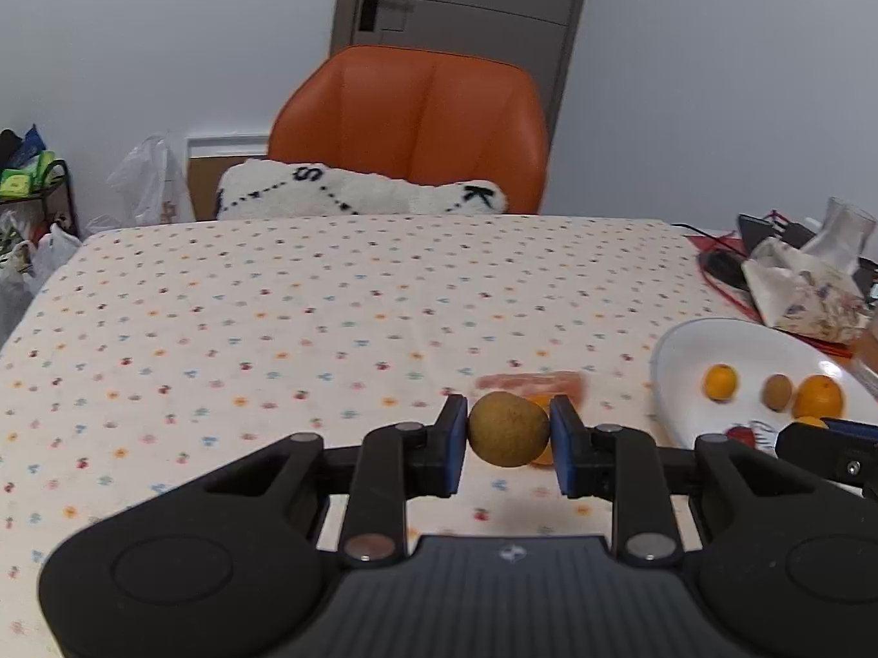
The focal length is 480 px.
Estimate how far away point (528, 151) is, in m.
0.723
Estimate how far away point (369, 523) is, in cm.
6.6
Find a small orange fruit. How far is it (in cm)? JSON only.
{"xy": [721, 378], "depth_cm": 30.6}
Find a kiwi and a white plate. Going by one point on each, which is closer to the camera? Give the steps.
Kiwi: at (507, 425), depth ≈ 13.7 cm
White plate: at (760, 352), depth ≈ 34.4 cm
Comparison: 13.7 < 34.4
Closer to the camera: kiwi
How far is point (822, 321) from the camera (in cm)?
40.6
